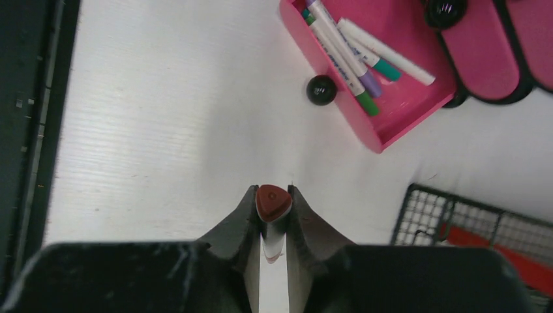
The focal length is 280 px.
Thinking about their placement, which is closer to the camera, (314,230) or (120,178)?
(314,230)

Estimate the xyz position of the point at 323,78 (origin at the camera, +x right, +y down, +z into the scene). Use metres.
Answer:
(0.045, -0.078, 0.272)

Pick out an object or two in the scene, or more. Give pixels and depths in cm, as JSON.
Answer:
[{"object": "red-brown cap", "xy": [272, 203], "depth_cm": 11.4}, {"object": "drawer", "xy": [414, 98], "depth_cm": 30.9}]

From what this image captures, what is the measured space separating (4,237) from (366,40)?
1.310 ft

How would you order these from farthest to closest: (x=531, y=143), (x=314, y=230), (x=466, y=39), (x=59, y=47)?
(x=531, y=143) > (x=59, y=47) > (x=466, y=39) > (x=314, y=230)

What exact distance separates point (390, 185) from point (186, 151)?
23.9 centimetres

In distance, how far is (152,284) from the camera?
0.101 ft

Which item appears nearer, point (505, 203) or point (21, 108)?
point (21, 108)

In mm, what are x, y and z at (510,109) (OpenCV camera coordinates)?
(303, -65, 361)

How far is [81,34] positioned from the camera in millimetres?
254

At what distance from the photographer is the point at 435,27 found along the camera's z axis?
22.0cm

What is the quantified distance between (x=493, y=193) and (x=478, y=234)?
0.191 ft

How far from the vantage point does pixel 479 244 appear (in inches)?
14.01

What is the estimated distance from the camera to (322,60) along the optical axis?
26.4 centimetres

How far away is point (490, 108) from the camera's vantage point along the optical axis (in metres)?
0.354

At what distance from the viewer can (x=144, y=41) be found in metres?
0.265

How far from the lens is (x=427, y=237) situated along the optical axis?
1.178 ft

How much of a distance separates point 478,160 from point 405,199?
0.114 meters
